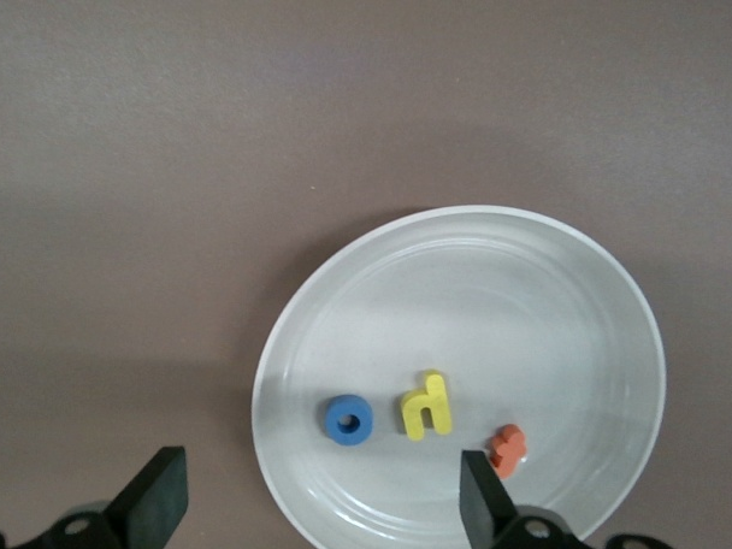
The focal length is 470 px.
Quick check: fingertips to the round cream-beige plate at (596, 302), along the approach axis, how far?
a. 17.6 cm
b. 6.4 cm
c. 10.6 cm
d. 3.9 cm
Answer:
b
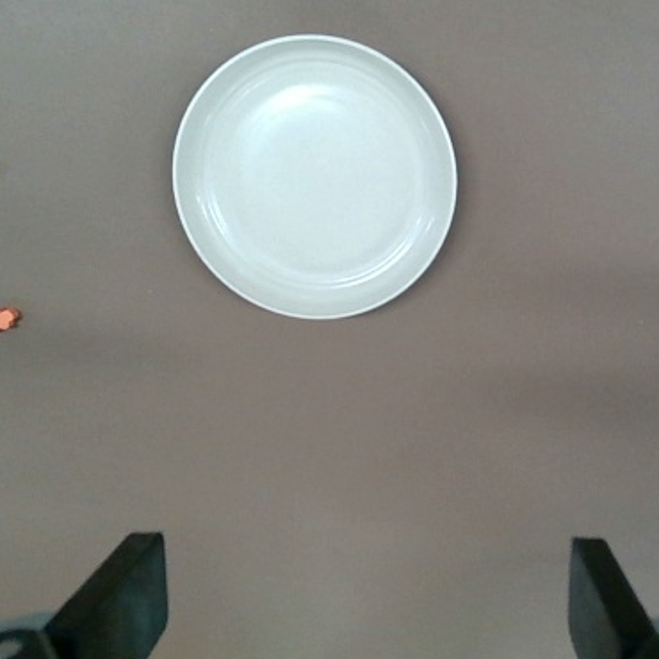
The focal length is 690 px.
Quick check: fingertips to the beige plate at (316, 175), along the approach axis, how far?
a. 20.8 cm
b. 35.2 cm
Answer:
b
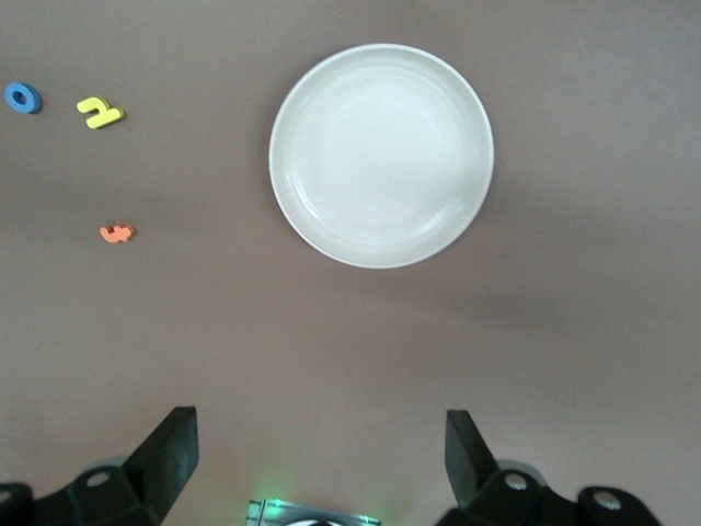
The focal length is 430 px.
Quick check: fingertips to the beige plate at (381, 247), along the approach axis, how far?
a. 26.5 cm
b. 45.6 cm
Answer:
a
